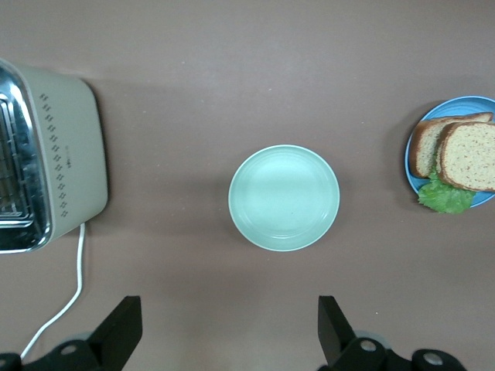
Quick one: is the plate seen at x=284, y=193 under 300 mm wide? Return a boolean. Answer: True
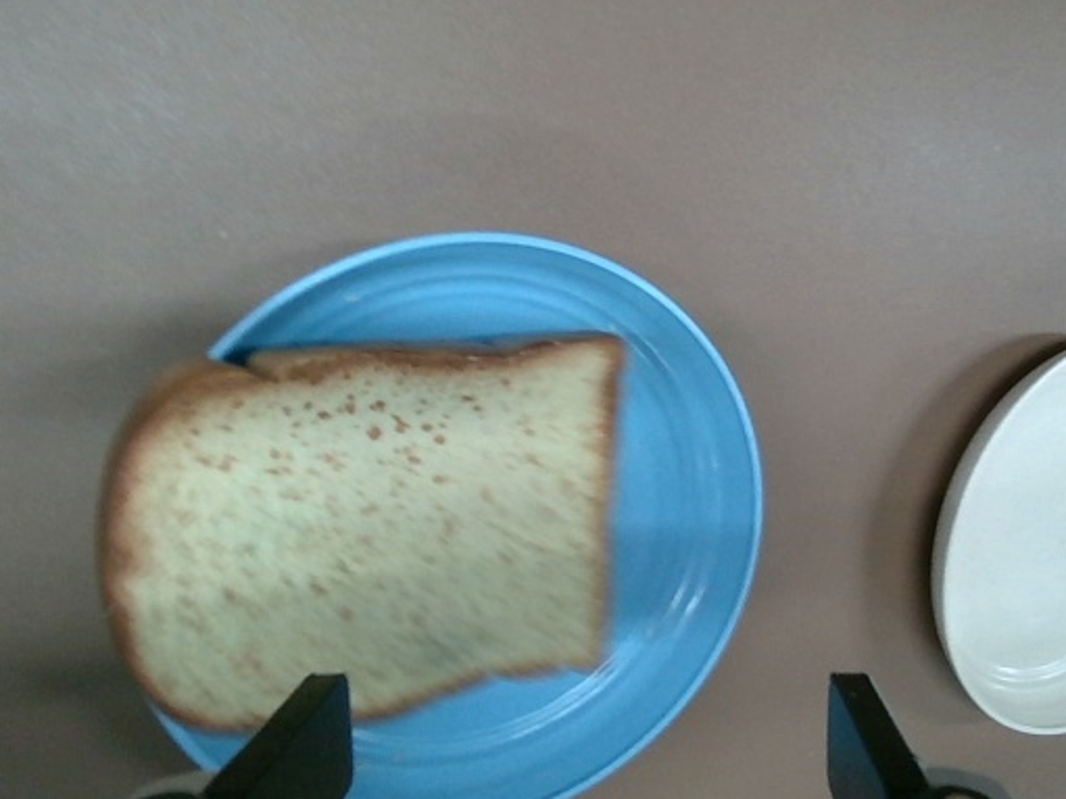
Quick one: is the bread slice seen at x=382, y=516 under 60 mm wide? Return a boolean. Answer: False
